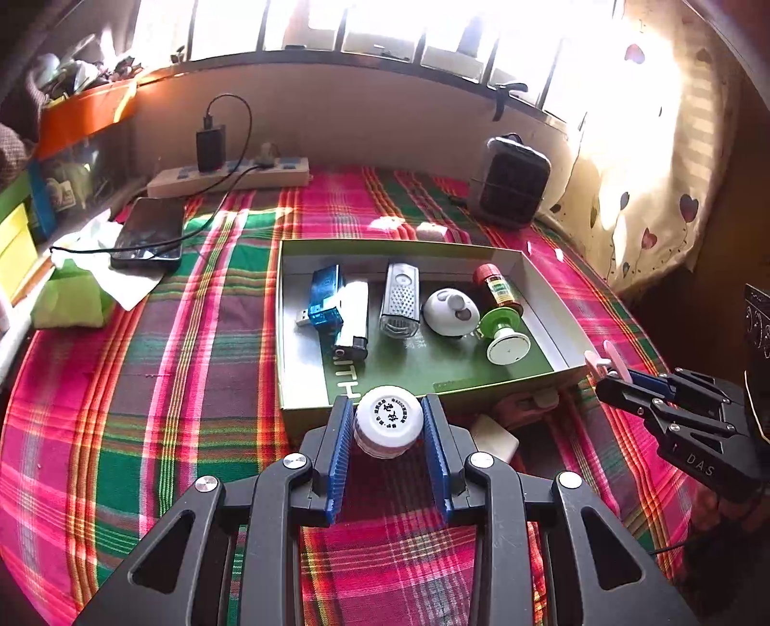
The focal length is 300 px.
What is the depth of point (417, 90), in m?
0.407
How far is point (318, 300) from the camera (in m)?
0.203
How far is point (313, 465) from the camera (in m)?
0.077
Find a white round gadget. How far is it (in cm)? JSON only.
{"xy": [389, 416], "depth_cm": 11.1}
